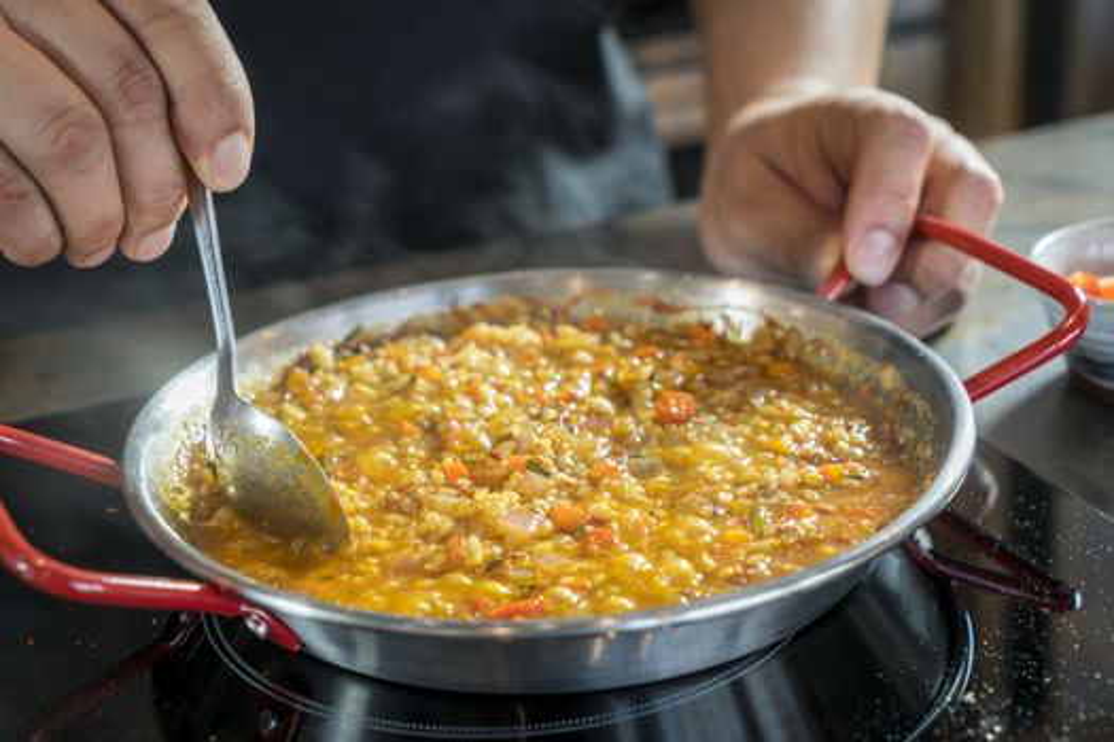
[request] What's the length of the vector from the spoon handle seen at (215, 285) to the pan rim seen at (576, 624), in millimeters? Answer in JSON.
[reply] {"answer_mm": 179}
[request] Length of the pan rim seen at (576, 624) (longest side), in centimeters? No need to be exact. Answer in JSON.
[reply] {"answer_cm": 23}
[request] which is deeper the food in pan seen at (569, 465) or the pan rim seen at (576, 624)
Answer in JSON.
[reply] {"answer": "food in pan"}
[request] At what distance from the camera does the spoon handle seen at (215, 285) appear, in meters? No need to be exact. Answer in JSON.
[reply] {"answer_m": 0.62}
